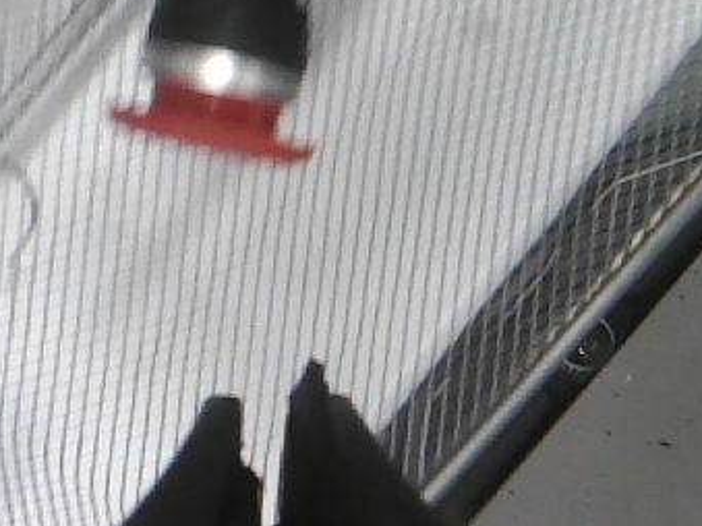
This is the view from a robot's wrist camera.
Estimate the camera's range to the spot at (295, 237). Use inches.

11.3 inches

What is the distance between the camera and the spot at (531, 110) (inches)?

11.4 inches

Estimate the distance from the camera to the spot at (187, 168). Use inches.

11.1 inches

Tell me the distance from the viewpoint to the spot at (663, 7). Use inches.

11.3 inches

The spot at (187, 168) from the spot at (295, 237), distance (inches)?

1.4 inches

Please tell me the depth of the spot at (363, 164) as seen from the camera. Use inches.

11.3 inches

